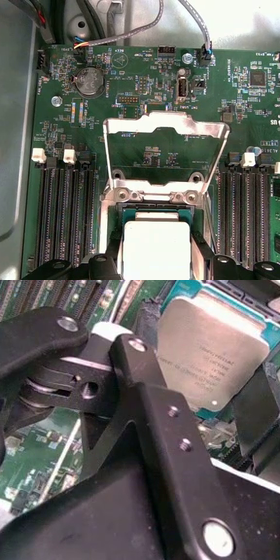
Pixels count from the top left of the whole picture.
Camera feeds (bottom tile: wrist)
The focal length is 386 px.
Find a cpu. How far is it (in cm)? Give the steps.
Pixel: (205, 343)
Edges: (163, 304), (250, 378)
Size in pixels = sqrt((250 - 163)^2 + (378 - 304)^2) = 114 px
True size ≈ 4.5 cm
Distance = focal length * true size / size in pixels = 386 * 4.5 / 114 = 15.2 cm
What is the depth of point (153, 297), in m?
0.14
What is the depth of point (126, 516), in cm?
6.4
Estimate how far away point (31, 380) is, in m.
0.10
